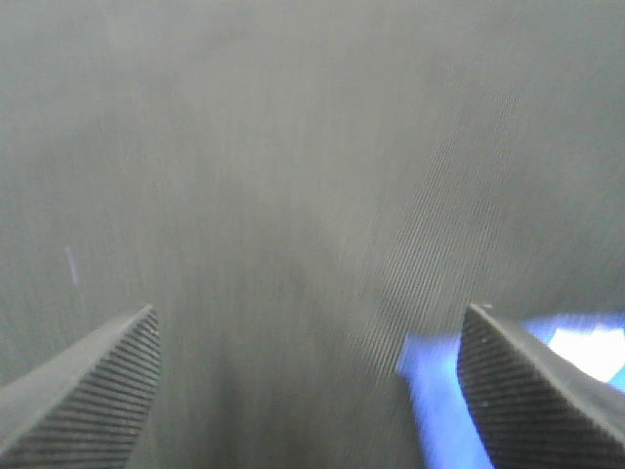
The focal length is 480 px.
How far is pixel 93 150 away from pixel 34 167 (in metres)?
0.041

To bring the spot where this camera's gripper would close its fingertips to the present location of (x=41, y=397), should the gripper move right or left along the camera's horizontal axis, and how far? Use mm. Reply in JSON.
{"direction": "left", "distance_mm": 42}

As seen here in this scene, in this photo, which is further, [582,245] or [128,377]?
[582,245]

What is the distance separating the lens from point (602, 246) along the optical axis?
28.1 cm

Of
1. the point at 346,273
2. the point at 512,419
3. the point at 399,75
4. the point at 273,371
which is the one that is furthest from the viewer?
the point at 399,75

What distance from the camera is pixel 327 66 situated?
17.33 inches

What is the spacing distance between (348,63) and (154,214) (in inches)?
9.16

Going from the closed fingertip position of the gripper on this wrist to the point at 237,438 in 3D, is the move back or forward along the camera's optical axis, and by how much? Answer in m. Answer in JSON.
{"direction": "forward", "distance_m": 0.094}

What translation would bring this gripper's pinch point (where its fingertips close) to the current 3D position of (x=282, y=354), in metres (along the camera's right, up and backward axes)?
(-0.014, -0.039, -0.121)

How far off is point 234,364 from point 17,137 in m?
0.271

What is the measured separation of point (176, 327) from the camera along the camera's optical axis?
25.4cm

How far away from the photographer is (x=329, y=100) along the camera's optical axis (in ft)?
1.317

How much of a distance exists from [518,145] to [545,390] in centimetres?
29.8

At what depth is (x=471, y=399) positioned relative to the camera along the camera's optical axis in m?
0.114

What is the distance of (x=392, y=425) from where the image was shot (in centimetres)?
21.5

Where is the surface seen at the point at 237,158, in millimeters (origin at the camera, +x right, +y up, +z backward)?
(-53, 40, -352)

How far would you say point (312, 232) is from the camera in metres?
0.298

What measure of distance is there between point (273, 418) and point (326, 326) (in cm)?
5.3

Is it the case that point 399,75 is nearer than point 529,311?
No

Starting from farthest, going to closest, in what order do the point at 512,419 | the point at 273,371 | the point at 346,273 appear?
the point at 346,273 > the point at 273,371 > the point at 512,419

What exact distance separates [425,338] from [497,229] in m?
0.092

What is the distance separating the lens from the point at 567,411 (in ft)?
0.253

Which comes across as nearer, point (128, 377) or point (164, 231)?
point (128, 377)

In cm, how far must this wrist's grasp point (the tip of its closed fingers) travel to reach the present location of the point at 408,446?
11.9

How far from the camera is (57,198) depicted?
0.329 m

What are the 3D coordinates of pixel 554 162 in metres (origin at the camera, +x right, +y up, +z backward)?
(0.167, 0.035, -0.334)

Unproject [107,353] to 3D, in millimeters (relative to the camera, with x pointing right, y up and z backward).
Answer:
(-38, -26, -92)
